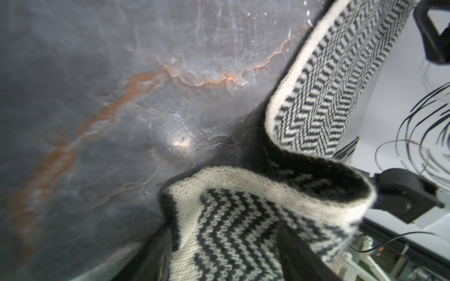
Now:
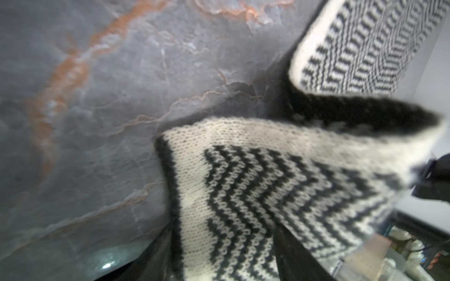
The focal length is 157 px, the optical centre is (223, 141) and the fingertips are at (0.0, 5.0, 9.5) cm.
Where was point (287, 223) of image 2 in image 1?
[264, 260]
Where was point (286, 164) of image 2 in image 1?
[263, 207]
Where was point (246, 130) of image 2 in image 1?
[233, 176]
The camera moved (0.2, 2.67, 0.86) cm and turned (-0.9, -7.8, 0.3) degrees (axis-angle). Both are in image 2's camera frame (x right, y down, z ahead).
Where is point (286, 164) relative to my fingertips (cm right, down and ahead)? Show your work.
In image 1: (263, 207)
Lens distortion: small, but non-square pixels can throw off triangulation
Depth ≈ 7.7 cm
Right of the camera = (x - centre x) * depth / focal length = (286 - 223) * 7.7 / 157 = 3.1 cm
Down from the camera = (y - centre y) * depth / focal length = (164 - 141) * 7.7 / 157 = 1.1 cm
From the fingertips = (right, down, depth) - fingertips = (3.1, 1.1, 7.7) - (0.0, 5.0, 9.5) = (3.1, -3.9, -1.8) cm
Would closing now pinch that exact spot? no
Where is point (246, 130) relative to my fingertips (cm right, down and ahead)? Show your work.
In image 1: (233, 176)
Lens distortion: small
Corrected for the turn = (233, 176) rotated by (0.9, 7.8, -0.3) degrees = (255, 174)
Shift in y = 174 - 130 = 44 px
Pixels from centre = 174 - 141 = 33 px
Depth = (focal length * move down - pixels from centre * move ahead) / shift = (157 * 2.67 - 33 * 0.86) / 44 = (419.19 - 28.38) / 44 = 390.81 / 44 = 8.9 cm
Right of the camera = (x - centre x) * depth / focal length = (246 - 223) * 8.9 / 157 = 1.3 cm
Down from the camera = (y - centre y) * depth / focal length = (130 - 141) * 8.9 / 157 = -0.6 cm
From the fingertips = (right, down, depth) - fingertips = (1.3, -0.6, 8.9) - (0.0, 5.0, 9.5) = (1.3, -5.6, -0.6) cm
Would closing now pinch that exact spot? no
